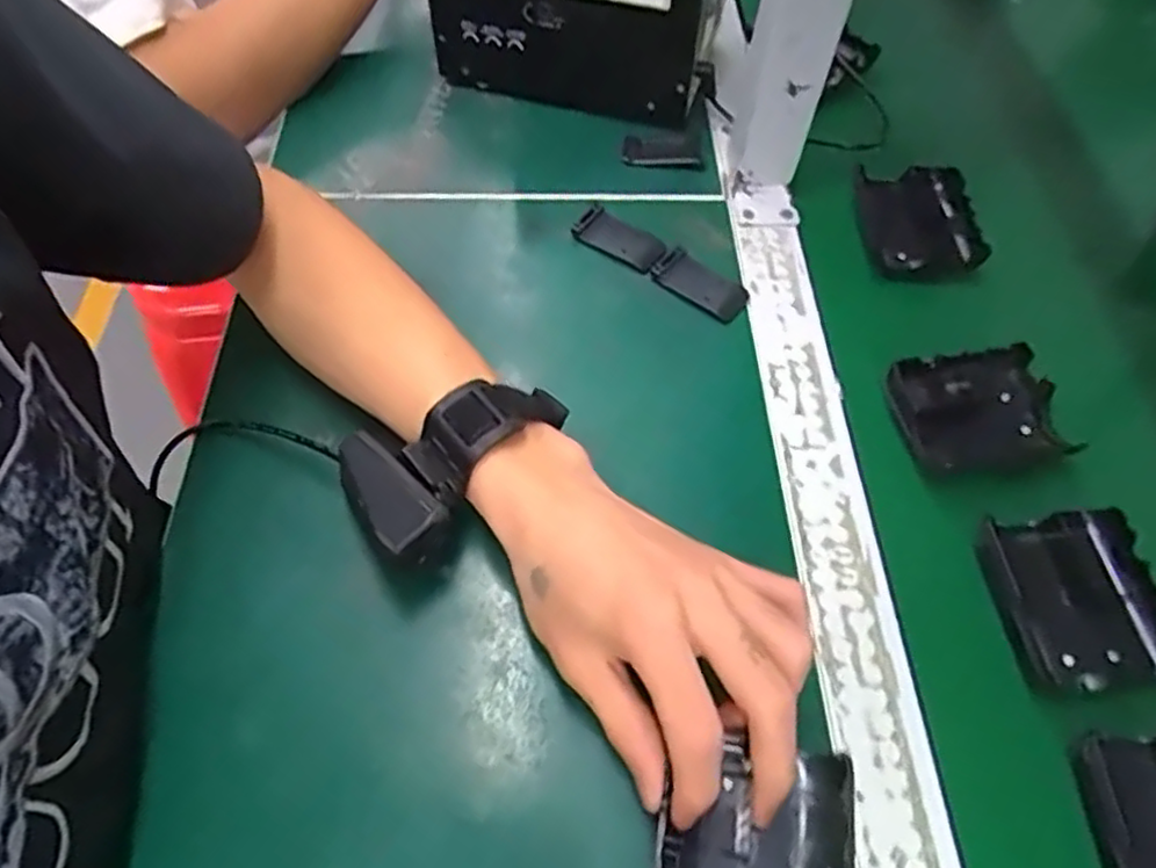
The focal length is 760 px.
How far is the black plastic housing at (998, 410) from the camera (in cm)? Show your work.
Edge pixels: (890, 410), (1054, 387)
Actual size ≈ 8.6 cm
Size in the image = √((1054 − 890)² + (410 − 387)²) = 166 px
Distance from the camera = focal length × actual size ÷ size in the image = 760 × 8.6 ÷ 166 = 39.4 cm
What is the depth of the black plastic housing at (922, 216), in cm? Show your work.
Edge pixels: (856, 223), (977, 223)
Actual size ≈ 7.7 cm
Size in the image = 977 − 856 = 121 px
Distance from the camera = focal length × actual size ÷ size in the image = 760 × 7.7 ÷ 121 = 48.4 cm
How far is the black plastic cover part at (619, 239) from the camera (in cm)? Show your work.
Edge pixels: (579, 217), (657, 262)
Actual size ≈ 5.6 cm
Size in the image = √((657 − 579)² + (262 − 217)²) = 90 px
Distance from the camera = focal length × actual size ÷ size in the image = 760 × 5.6 ÷ 90 = 47.3 cm
